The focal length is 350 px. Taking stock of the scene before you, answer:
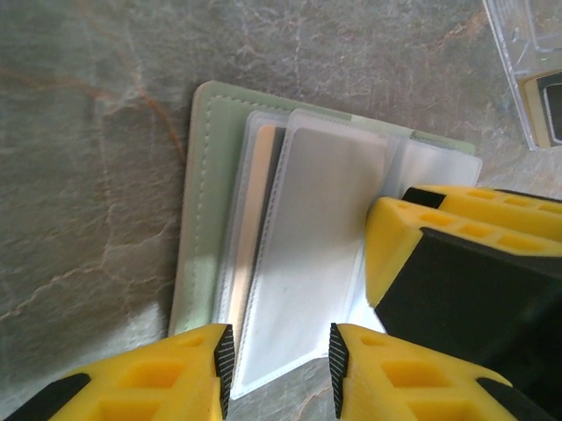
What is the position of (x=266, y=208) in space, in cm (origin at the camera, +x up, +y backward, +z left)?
(0.1, -10.5, 0.3)

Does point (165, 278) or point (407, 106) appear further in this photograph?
point (407, 106)

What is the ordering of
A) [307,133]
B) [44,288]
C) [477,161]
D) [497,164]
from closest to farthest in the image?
[44,288], [307,133], [477,161], [497,164]

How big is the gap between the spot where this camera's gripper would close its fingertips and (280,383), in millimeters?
71

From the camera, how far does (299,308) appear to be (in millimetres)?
128

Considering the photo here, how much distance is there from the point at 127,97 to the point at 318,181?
6.2 centimetres

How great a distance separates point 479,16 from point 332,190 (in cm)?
11.3

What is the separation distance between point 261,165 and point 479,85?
0.466ft

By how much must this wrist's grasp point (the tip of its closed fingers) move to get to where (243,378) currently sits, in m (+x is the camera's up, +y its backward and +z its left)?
(-0.024, -0.026, 0.013)

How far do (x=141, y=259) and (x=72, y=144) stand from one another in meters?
0.034

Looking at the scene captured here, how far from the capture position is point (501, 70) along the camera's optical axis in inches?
7.32

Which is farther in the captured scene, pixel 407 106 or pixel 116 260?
pixel 407 106

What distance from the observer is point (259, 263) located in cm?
10.9

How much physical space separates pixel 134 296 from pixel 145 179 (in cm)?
3.3

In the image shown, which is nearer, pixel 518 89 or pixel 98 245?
pixel 98 245

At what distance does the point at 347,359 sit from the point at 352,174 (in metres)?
0.068

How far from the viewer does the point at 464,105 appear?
6.80 inches

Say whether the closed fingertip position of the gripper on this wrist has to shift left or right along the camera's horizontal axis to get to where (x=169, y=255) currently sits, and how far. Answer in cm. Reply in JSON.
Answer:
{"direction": "left", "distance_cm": 3.1}

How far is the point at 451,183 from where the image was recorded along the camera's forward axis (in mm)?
177

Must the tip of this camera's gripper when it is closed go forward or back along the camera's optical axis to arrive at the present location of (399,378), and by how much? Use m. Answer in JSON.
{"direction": "back", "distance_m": 0.022}

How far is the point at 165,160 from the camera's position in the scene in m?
0.087

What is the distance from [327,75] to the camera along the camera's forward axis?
0.111 metres

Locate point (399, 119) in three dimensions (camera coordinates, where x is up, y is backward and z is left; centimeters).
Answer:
(3.8, -14.2, -5.1)

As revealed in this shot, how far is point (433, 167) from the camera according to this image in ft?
0.525

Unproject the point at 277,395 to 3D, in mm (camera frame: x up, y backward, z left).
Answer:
(-82, -153, -1)

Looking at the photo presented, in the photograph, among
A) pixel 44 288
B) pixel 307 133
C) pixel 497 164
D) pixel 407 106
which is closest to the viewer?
pixel 44 288

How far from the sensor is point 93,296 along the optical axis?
8.7 centimetres
